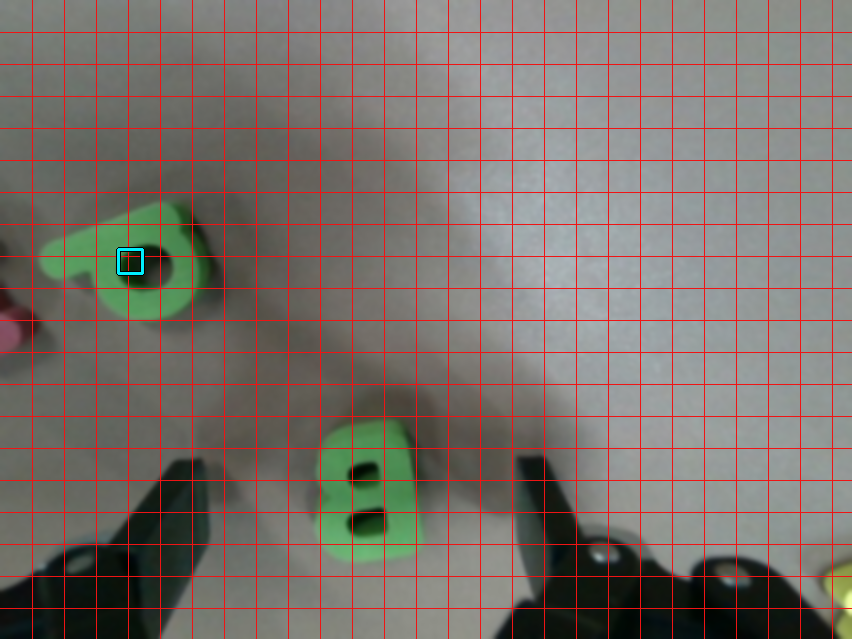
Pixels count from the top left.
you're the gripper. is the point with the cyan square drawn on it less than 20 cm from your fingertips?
Yes.
